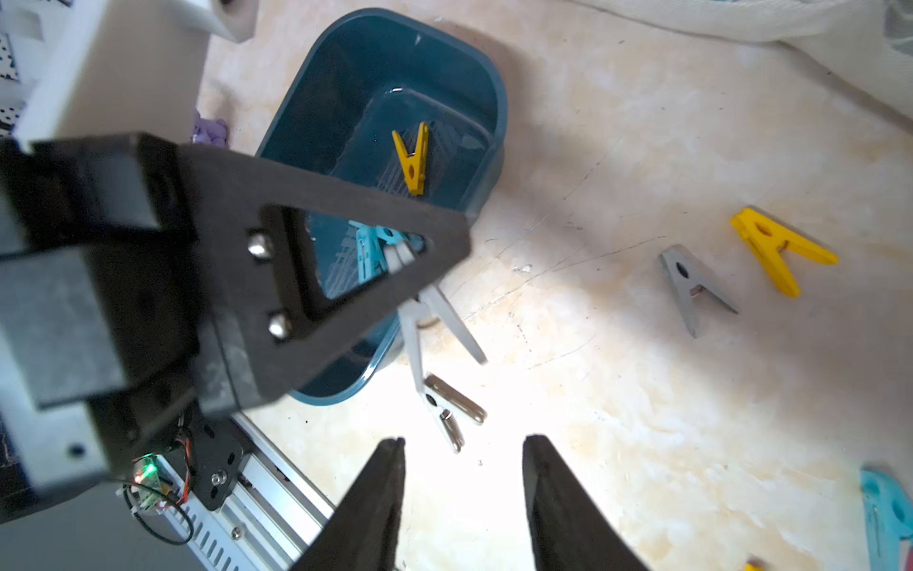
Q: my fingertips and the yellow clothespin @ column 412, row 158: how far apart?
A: Approximately 22.3 cm
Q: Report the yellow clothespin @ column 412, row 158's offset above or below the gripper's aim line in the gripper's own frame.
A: 5.5 cm up
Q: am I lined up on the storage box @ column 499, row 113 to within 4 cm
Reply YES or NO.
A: NO
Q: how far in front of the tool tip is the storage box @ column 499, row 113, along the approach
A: Approximately 14.8 cm
